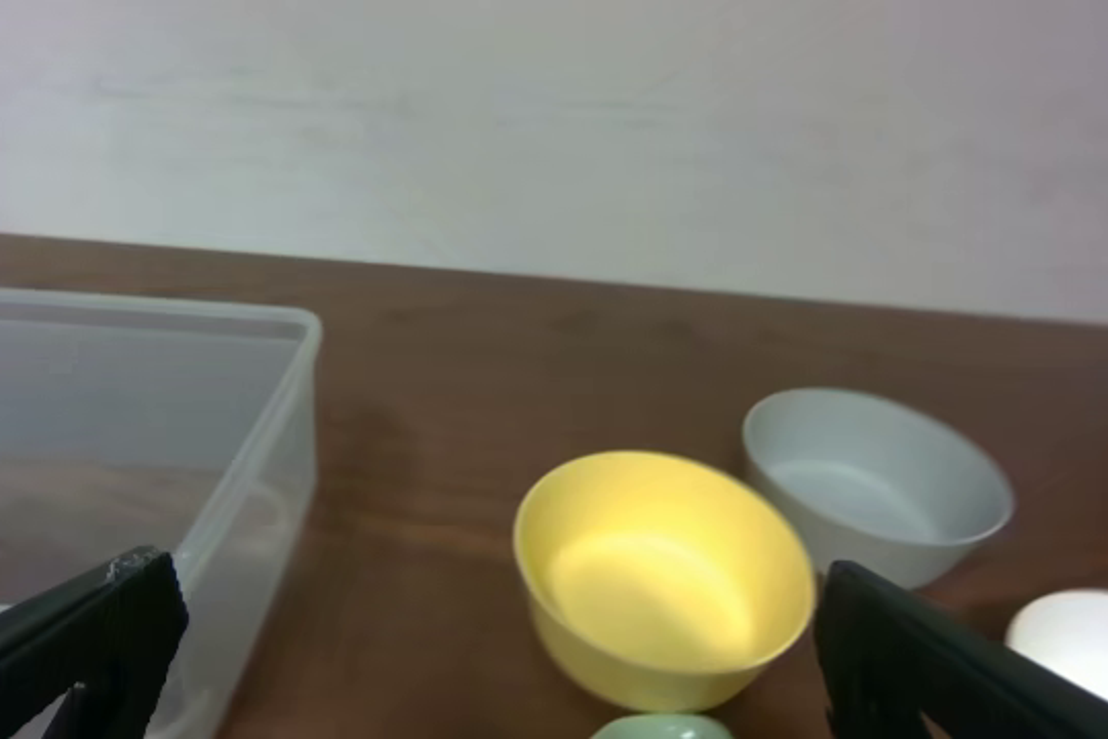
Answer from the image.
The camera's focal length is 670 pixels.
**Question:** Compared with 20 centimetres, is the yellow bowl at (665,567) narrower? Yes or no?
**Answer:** yes

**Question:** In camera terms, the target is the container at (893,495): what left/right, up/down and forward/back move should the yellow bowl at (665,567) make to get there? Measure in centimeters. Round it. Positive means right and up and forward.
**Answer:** (14, 2, 5)

